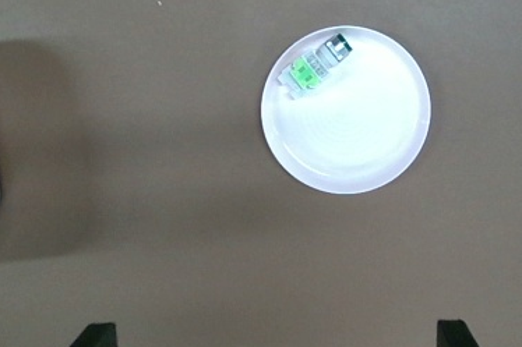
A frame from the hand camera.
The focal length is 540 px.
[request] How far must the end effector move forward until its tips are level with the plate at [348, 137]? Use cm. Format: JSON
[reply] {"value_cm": 44.6}
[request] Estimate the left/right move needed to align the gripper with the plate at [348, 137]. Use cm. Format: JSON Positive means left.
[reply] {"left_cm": -5.5}
